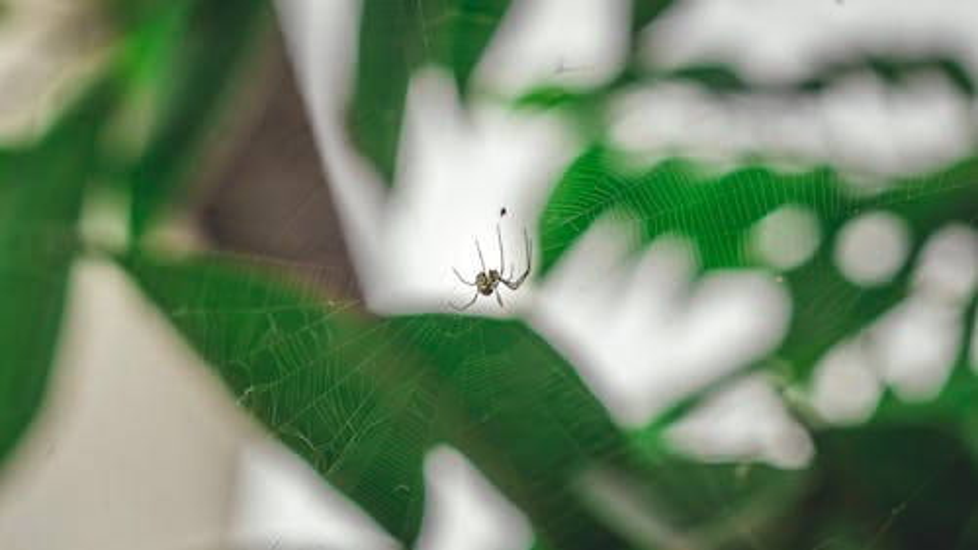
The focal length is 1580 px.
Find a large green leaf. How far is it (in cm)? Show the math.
Location: (398, 394)
Edges: (128, 265), (617, 464)
Apparent size = sqrt((617 - 128)**2 + (464 - 265)**2) = 528 px
Real size ~ 13.0 cm
Distance from the camera = focal length * real size / apparent size = 1580 * 13.0 / 528 = 38.9 cm
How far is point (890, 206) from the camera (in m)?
0.42
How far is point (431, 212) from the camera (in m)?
0.50
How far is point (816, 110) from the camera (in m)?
0.47
